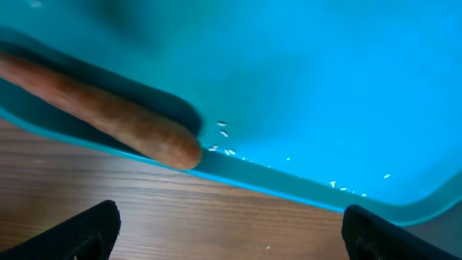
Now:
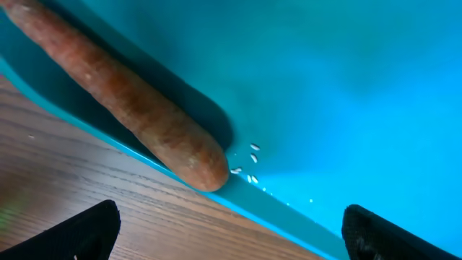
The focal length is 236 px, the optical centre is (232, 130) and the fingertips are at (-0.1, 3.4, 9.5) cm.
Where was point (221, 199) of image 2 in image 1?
[204, 174]
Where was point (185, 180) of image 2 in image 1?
[166, 164]
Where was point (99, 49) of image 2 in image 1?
[66, 77]
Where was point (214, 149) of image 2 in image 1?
[181, 133]
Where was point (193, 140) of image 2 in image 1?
[161, 129]
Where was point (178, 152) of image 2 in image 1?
[151, 142]
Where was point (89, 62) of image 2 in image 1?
[61, 89]
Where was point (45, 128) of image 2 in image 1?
[47, 151]
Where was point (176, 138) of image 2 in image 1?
[147, 131]
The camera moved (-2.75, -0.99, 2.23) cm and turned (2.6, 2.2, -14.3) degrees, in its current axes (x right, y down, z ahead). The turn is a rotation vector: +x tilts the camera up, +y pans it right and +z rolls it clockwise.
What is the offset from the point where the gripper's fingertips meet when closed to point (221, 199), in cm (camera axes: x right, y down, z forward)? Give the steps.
In image 1: (204, 174)
Lens distortion: small
Without the rotation = (204, 174) rotated by (-2.6, -2.2, 14.3) degrees = (183, 176)
Parallax in x = 183 − 221 = -38 px
Pixels from centre = 183 − 232 = -49 px
Depth = (focal length × move right − pixels from centre × move ahead) / parallax = (236 × (-2.75) − (-49) × 2.23) / (-38) = (-649 − (-109.27)) / (-38) = -539.73 / (-38) = 14.2 cm
Right of the camera = (x − centre x) × depth / focal length = (221 − 232) × 14.2 / 236 = -0.7 cm
Down from the camera = (y − centre y) × depth / focal length = (199 − 130) × 14.2 / 236 = 4.2 cm
From the fingertips = (right, down, depth) − fingertips = (-0.7, 4.2, 14.2) − (-0.1, 3.4, 9.5) = (-0.6, 0.8, 4.7) cm
Between the fingers? no
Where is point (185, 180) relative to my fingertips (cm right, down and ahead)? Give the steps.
In image 1: (166, 164)
Lens distortion: small
Without the rotation = (166, 164) rotated by (-2.6, -2.2, 14.3) degrees = (148, 157)
Parallax in x = 148 − 185 = -37 px
Pixels from centre = 148 − 232 = -84 px
Depth = (focal length × move right − pixels from centre × move ahead) / parallax = (236 × (-2.75) − (-84) × 2.23) / (-37) = (-649 − (-187.32)) / (-37) = -461.68 / (-37) = 12.5 cm
Right of the camera = (x − centre x) × depth / focal length = (185 − 232) × 12.5 / 236 = -2.5 cm
Down from the camera = (y − centre y) × depth / focal length = (180 − 130) × 12.5 / 236 = 2.6 cm
From the fingertips = (right, down, depth) − fingertips = (-2.5, 2.6, 12.5) − (-0.1, 3.4, 9.5) = (-2.4, -0.8, 3.0) cm
Between the fingers? no
